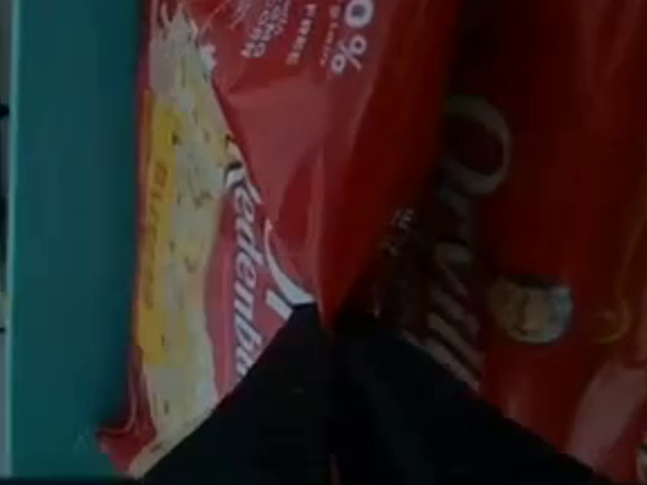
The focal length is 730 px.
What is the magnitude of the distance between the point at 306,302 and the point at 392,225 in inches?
0.69

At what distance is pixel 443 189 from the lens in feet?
0.379

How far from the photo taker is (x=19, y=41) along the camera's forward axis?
14.2cm

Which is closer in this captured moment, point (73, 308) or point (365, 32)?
point (365, 32)

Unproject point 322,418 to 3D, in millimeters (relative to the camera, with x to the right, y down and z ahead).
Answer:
(0, 17, 70)

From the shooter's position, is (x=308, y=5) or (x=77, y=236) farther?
(x=77, y=236)

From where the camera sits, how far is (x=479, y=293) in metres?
0.116

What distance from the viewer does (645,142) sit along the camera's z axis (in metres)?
0.107

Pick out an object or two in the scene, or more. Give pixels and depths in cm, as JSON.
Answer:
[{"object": "held bag", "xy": [281, 144], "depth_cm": 10.0}]

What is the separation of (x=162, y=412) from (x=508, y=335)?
8.9cm

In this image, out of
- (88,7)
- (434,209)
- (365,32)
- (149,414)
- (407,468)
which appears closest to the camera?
(407,468)

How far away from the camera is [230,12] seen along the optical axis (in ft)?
0.357

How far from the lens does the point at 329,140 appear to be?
3.73 inches

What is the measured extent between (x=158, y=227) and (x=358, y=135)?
0.251 feet

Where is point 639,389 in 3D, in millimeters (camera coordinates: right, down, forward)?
(50, 23, 120)

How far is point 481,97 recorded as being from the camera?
110mm

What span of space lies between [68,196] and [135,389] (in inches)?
2.17

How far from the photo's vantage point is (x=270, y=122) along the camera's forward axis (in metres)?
0.101
